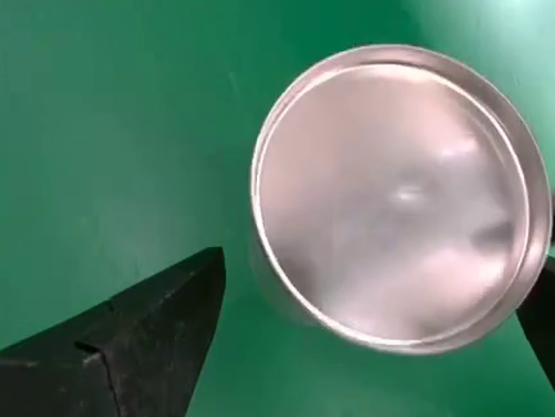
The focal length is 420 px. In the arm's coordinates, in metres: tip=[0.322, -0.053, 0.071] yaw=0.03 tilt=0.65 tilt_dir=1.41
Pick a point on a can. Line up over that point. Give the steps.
Can: at (400, 252)
Where the gripper would land: (375, 272)
Error right in the picture ≈ 0.001 m
Error up in the picture ≈ 0.002 m
Picture right, in the arm's axes = (cos(yaw), sin(yaw)) = (cos(0.03), sin(0.03)) = (1.000, 0.030)
Picture up, in the arm's axes = (-sin(yaw), cos(yaw)) = (-0.030, 1.000)
Move = error right · picture right + error up · picture up = 0.001 · (1.000, 0.030) + 0.002 · (-0.030, 1.000) = (0.001, 0.002) m
New position = tip + move = (0.322, -0.053) + (0.001, 0.002) = (0.323, -0.051) m
Distance to move = √(0.001² + 0.002²) = 0.002 m
Already lined up (within 0.02 m)? 0.002 < 0.02, so yes
